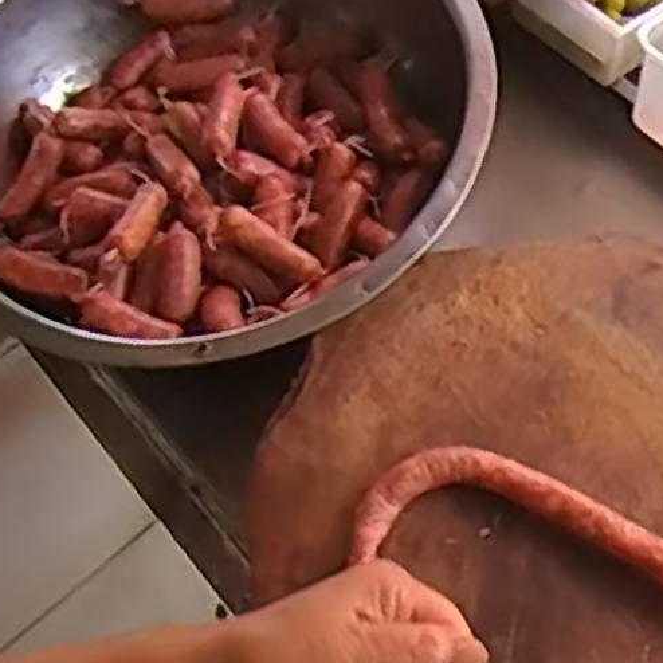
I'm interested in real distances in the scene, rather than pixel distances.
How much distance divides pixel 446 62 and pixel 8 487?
1068 mm

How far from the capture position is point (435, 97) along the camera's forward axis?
838 millimetres

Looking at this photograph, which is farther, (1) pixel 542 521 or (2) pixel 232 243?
(2) pixel 232 243

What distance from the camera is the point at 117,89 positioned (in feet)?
3.020

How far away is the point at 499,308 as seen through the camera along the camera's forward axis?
28.91 inches

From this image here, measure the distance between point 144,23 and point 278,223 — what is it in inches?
10.65

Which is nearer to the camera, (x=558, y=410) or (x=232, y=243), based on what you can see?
(x=558, y=410)

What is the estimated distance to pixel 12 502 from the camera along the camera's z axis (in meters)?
1.606

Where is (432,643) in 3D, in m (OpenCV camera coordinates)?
(0.042, 0.130, 0.445)

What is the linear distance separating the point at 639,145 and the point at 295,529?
41.7 centimetres

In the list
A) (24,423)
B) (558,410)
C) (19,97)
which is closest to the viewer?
(558,410)

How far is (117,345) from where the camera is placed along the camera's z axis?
0.718 m

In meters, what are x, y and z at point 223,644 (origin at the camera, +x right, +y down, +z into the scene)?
(-0.045, 0.130, 0.446)

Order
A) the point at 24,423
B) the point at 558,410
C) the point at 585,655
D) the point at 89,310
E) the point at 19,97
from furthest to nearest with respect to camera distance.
the point at 24,423 → the point at 19,97 → the point at 89,310 → the point at 558,410 → the point at 585,655

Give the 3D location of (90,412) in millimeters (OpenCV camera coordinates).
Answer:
(-349, 118, 1567)

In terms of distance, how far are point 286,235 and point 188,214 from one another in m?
0.075

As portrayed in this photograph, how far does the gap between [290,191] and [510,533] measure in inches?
13.33

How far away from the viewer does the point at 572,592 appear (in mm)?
636

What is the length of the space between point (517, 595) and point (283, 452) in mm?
180

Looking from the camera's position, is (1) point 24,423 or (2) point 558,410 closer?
(2) point 558,410

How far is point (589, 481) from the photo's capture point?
0.678 m

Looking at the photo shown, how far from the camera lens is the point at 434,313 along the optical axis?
29.04 inches

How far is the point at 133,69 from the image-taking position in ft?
3.021
